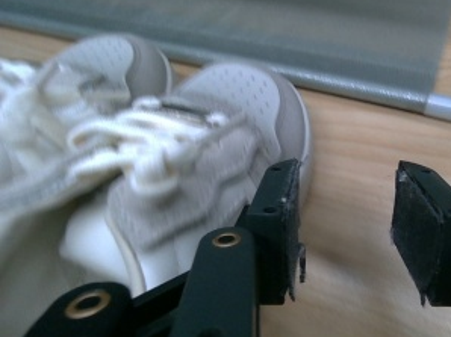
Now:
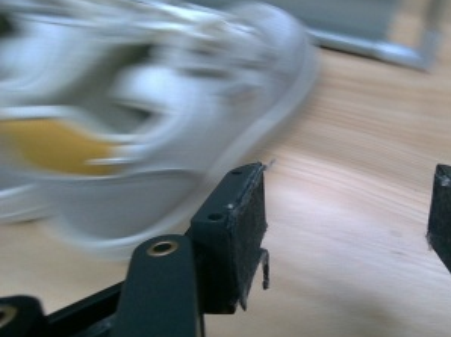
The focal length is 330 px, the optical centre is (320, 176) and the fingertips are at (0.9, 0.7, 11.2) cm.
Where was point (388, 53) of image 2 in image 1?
[438, 108]
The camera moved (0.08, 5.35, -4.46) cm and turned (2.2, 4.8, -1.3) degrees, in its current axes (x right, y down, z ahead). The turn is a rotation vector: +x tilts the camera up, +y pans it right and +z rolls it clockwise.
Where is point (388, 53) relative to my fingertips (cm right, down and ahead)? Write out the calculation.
In image 1: (438, 108)
Lens distortion: small
With the camera's turn undone = (438, 108) rotated by (-2.2, -4.8, 1.3) degrees = (408, 125)
Disparity in y = 125 − 53 = 72 px
Pixels from centre = 125 − 176 = -51 px
Depth = (focal length × move down − pixels from centre × move ahead) / disparity = (330 × 5.35 − (-51) × (-4.46)) / 72 = (1765.5 − 227.46) / 72 = 1538.04 / 72 = 21.4 cm
Right of the camera = (x − centre x) × depth / focal length = (388 − 320) × 21.4 / 330 = 4.4 cm
Down from the camera = (y − centre y) × depth / focal length = (53 − 176) × 21.4 / 330 = -8.0 cm
Offset = (right, down, depth) − fingertips = (4.4, -8.0, 21.4) − (0.9, 0.7, 11.2) = (3.5, -8.7, 10.2) cm
Between the fingers? no
